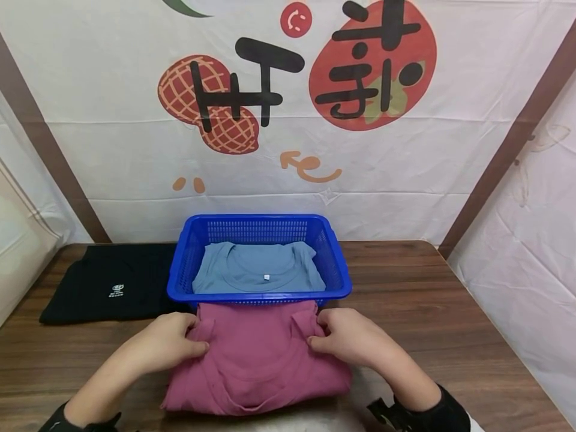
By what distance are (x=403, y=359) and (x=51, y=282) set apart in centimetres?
72.4

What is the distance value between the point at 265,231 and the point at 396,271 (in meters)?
0.35

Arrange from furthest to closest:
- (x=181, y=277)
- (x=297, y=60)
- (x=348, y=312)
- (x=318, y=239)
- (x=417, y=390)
(x=318, y=239) → (x=181, y=277) → (x=297, y=60) → (x=348, y=312) → (x=417, y=390)

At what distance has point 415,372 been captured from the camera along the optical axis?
37.7 cm

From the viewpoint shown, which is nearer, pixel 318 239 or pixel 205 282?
pixel 205 282

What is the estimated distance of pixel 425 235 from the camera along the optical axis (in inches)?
33.60

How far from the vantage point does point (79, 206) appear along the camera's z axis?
25.33 inches

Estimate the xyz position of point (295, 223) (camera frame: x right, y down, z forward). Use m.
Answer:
(0.018, 0.021, 0.758)

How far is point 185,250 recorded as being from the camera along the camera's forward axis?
0.61 meters

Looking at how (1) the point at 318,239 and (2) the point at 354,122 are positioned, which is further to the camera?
(1) the point at 318,239

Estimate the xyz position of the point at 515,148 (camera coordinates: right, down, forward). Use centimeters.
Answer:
(50.1, -16.6, 67.3)

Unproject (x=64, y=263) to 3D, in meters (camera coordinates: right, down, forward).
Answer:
(-0.542, 0.129, 0.667)

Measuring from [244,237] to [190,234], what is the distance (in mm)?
144

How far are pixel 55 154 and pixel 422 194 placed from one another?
0.83 meters

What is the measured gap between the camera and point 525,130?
645mm

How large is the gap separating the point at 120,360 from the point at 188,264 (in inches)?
11.01

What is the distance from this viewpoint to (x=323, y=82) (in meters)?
0.53

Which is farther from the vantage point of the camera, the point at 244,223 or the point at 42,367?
the point at 244,223

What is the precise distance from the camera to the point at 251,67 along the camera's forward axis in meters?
0.50

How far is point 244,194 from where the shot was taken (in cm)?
68.1

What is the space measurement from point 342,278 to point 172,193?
0.42 metres

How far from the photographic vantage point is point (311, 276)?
63.9cm

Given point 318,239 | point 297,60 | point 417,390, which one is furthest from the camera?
point 318,239
